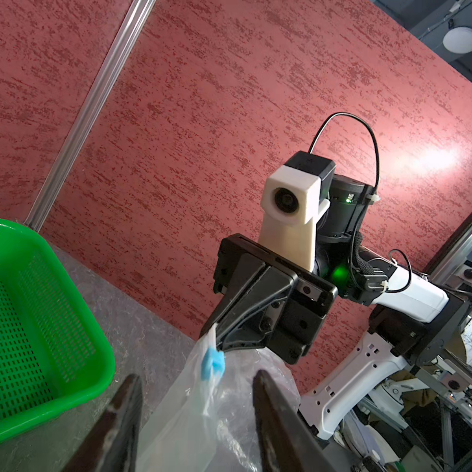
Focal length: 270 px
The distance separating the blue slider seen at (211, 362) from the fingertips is 40 mm.
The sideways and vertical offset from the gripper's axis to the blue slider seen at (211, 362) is 7 mm right and 26 mm down.
